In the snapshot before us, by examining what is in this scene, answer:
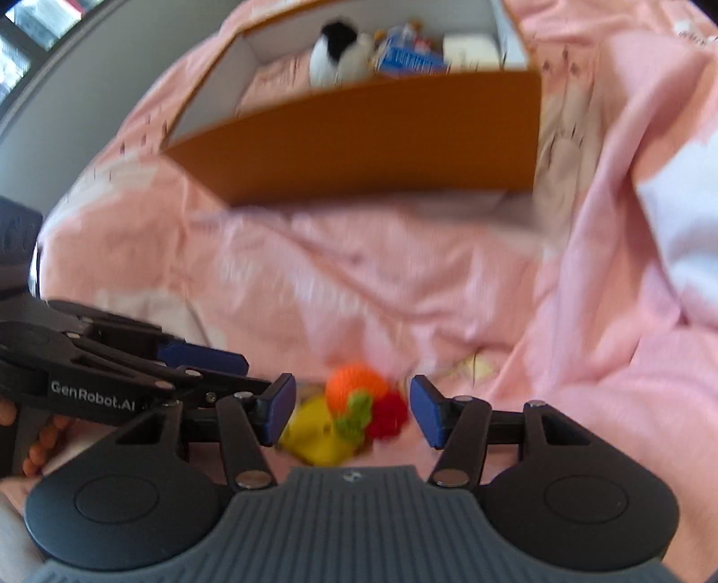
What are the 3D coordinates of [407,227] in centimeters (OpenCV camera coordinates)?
(3.8, -5.3, 23.4)

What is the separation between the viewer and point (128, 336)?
16.7cm

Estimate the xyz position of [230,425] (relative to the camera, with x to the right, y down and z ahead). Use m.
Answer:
(-0.031, 0.031, 0.077)

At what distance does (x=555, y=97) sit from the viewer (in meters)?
0.215

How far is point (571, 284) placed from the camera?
15.9 centimetres

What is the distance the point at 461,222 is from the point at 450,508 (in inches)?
8.49

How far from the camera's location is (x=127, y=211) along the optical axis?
1.002 feet

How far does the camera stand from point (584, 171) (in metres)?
0.189

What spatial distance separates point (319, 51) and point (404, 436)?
331 millimetres

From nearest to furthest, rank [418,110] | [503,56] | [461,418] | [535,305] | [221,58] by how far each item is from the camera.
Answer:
[461,418], [418,110], [535,305], [503,56], [221,58]

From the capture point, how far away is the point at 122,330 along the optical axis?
165mm

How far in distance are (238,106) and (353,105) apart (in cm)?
22.2

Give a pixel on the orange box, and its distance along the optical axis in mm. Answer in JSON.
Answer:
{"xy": [369, 139], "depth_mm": 206}

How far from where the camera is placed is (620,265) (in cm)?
14.8

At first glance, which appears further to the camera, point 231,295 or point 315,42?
point 315,42

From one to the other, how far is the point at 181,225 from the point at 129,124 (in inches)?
14.05

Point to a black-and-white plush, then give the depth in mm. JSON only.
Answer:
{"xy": [338, 54], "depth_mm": 244}

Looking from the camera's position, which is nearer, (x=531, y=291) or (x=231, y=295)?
(x=531, y=291)

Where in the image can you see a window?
[27,31]

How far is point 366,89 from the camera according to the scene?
0.539 feet
